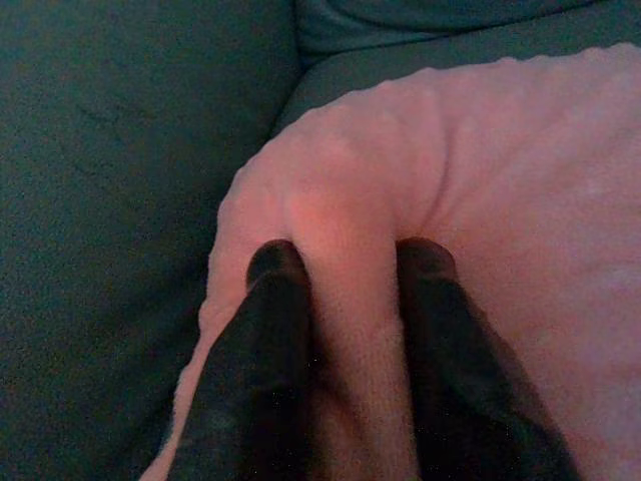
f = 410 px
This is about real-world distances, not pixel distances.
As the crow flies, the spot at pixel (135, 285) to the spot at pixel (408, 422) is 5.3 inches.
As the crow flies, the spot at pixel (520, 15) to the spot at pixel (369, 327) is 12.9 inches.
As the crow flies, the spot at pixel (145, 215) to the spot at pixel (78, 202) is 1.0 inches.
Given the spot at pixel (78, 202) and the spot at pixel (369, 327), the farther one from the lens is the spot at pixel (78, 202).
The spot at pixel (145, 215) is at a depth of 6.9 inches.
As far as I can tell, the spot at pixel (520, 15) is 11.9 inches from the camera.
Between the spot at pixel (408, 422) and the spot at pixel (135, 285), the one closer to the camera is the spot at pixel (408, 422).
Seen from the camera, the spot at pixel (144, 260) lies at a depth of 6.7 inches.
